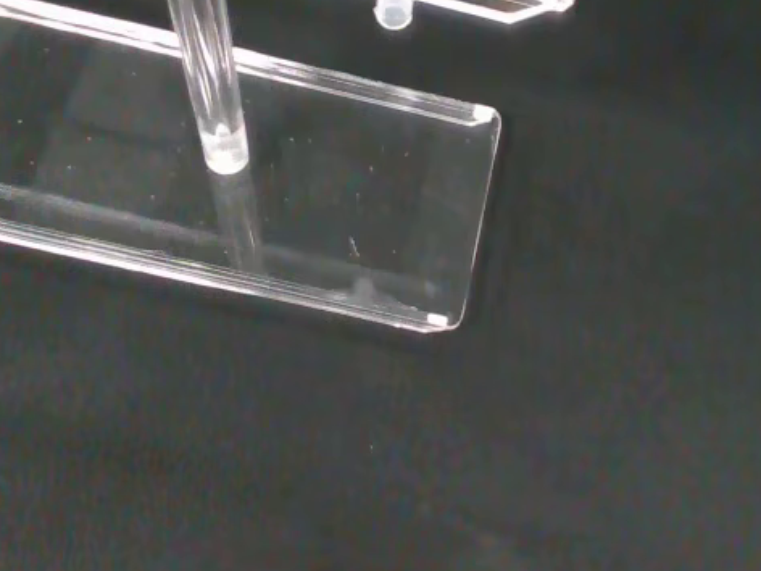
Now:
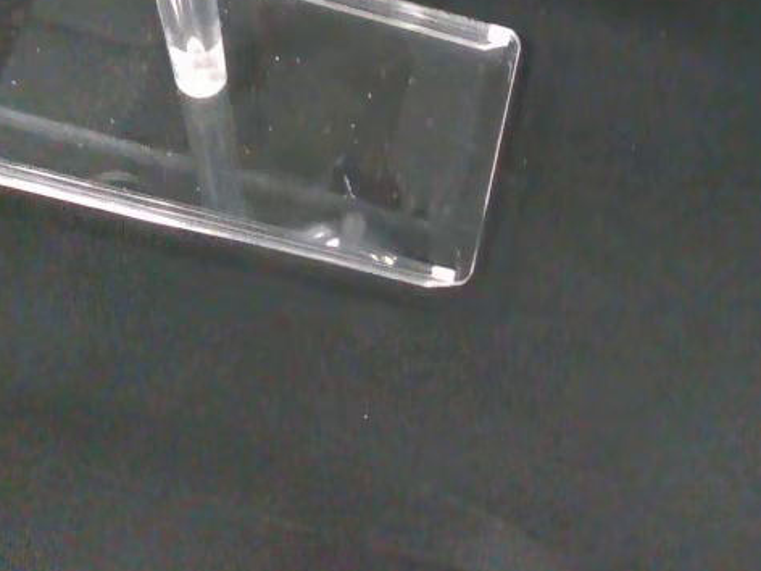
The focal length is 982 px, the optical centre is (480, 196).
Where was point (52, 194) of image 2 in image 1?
[100, 260]
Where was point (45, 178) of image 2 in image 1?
[94, 246]
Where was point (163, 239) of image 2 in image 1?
[195, 297]
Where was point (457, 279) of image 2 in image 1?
[449, 324]
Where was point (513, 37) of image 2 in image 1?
[495, 114]
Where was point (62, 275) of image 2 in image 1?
[109, 329]
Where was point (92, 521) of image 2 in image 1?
[137, 541]
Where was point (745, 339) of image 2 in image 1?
[706, 373]
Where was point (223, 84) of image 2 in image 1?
[246, 162]
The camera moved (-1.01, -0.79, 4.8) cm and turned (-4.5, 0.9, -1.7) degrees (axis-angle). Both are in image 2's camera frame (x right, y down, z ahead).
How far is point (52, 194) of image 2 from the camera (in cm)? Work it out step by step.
In image 1: (100, 260)
Lens distortion: small
With the camera's turn undone = (100, 260) rotated by (4.5, -0.9, 1.7) degrees = (82, 171)
Parallax in x = 82 - 52 = 30 px
Pixels from centre = 82 - 480 = -398 px
Depth = (focal length * move right - pixels from centre * move ahead) / parallax = (982 * (-1.01) - (-398) * 4.8) / 30 = (-991.82 - (-1910.4)) / 30 = 918.58 / 30 = 30.6 cm
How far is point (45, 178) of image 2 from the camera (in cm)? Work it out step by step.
In image 1: (94, 246)
Lens distortion: small
With the camera's turn undone = (94, 246) rotated by (4.5, -0.9, 1.7) degrees = (76, 157)
Parallax in x = 76 - 45 = 31 px
Pixels from centre = 76 - 480 = -404 px
Depth = (focal length * move right - pixels from centre * move ahead) / parallax = (982 * (-1.01) - (-404) * 4.8) / 31 = (-991.82 - (-1939.2)) / 31 = 947.38 / 31 = 30.6 cm
